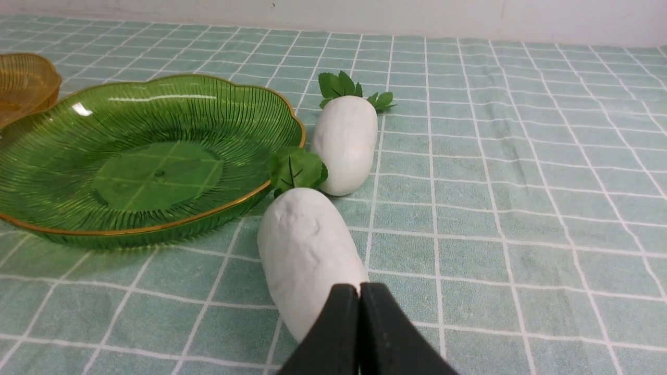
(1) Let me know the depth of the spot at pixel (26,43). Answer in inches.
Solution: 26.6
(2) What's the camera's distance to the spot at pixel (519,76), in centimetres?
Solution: 59.2
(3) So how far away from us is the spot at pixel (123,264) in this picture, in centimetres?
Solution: 31.4
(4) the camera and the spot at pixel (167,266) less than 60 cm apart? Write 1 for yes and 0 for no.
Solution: 1
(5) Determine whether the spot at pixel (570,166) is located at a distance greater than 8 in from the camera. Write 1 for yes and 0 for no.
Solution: 1
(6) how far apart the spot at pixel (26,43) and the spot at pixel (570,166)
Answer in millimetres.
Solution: 726
